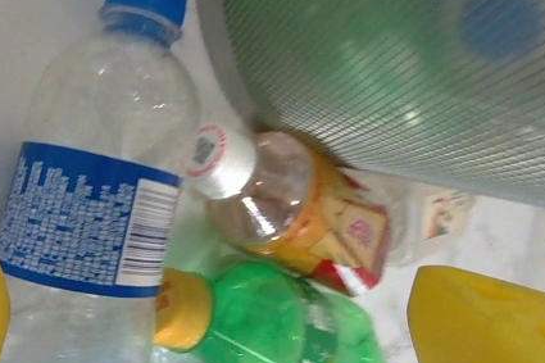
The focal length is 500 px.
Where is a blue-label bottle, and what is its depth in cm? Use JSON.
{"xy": [98, 212], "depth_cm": 15.0}
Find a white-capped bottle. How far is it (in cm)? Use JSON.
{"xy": [287, 209], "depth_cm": 21.8}
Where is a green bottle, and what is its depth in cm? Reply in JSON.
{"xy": [287, 334], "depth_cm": 21.5}
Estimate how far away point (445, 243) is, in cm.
32.0
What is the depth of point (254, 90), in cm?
24.3
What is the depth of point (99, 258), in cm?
14.9
